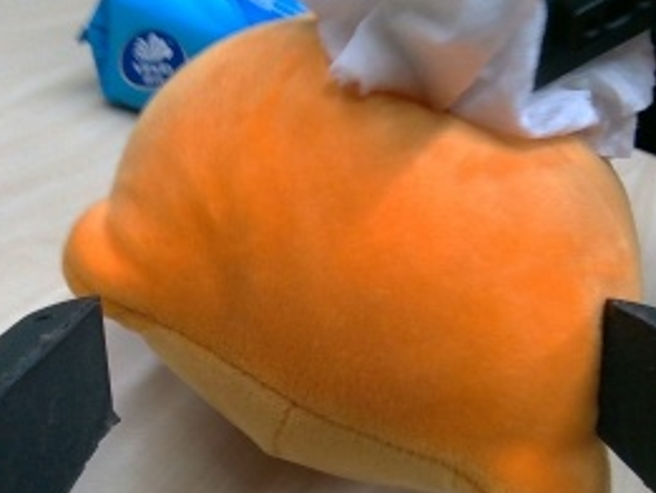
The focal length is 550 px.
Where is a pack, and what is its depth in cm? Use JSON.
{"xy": [169, 28], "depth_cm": 25.0}
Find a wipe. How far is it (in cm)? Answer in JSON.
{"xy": [443, 46], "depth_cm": 8.8}
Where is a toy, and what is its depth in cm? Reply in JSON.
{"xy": [358, 298], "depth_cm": 8.3}
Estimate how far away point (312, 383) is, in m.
0.097
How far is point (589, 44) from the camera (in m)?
0.095
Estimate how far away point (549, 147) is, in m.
0.099
